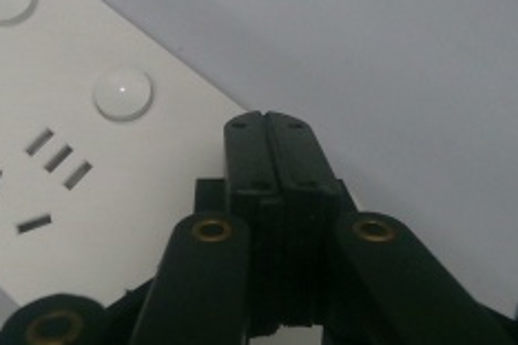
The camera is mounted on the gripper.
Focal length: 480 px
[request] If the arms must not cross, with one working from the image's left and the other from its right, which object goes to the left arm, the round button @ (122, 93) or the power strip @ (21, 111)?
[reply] the power strip
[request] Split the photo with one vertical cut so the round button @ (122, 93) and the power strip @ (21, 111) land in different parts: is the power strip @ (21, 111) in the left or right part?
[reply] left
